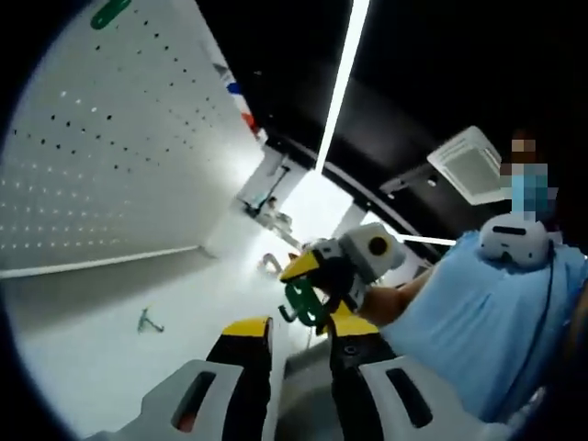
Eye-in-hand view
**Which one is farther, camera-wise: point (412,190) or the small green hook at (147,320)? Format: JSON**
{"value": "point (412,190)"}

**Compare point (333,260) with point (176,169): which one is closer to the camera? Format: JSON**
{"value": "point (333,260)"}

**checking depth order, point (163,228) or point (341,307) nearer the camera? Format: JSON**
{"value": "point (341,307)"}

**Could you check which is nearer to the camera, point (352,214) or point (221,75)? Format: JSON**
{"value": "point (221,75)"}

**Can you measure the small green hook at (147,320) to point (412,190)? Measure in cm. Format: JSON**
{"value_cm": 420.2}

